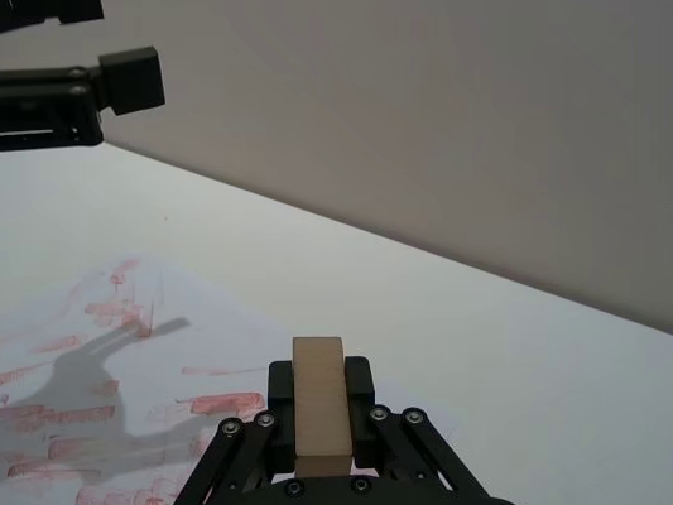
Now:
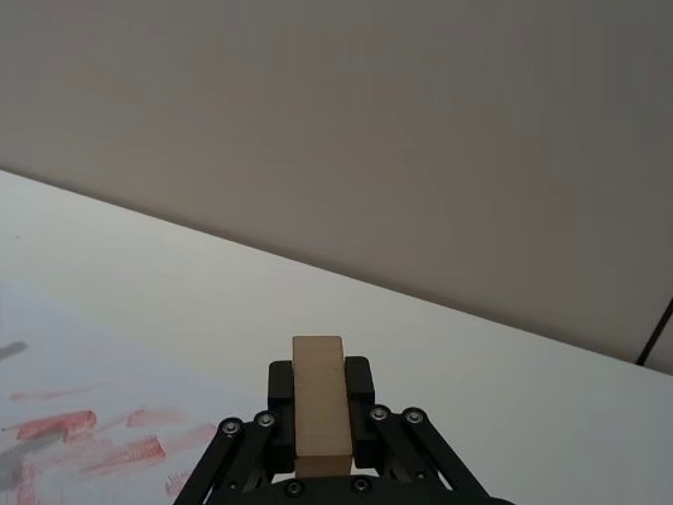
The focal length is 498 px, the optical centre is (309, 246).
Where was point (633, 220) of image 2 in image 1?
out of view
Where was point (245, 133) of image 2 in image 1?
[404, 123]
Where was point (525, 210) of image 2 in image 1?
out of view
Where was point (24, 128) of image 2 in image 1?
[174, 115]
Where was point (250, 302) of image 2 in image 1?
[404, 298]
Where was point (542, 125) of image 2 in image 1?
out of view
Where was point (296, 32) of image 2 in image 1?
[475, 17]
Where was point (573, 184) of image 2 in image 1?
out of view
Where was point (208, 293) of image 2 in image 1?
[360, 285]
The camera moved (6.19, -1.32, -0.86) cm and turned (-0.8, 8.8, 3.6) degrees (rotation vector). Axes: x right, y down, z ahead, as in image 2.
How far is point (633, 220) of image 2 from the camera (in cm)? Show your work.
Match in image 1: out of view, so can't triangulate
Depth ≈ 33.5 cm
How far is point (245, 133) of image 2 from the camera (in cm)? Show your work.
Match in image 1: (404, 123)
Lens distortion: small
With the camera's turn undone = (404, 123) rotated by (0.8, -8.8, -3.6) degrees = (319, 114)
Shift in x = 319 − 245 = 74 px
Pixels from centre = 319 − 309 = 10 px
Depth = (focal length × move right − pixels from centre × move ahead) ÷ shift = (498 × 6.19 − 10 × (-0.86)) ÷ 74 = (3082.62 − (-8.6)) ÷ 74 = 3091.22 ÷ 74 = 41.8 cm
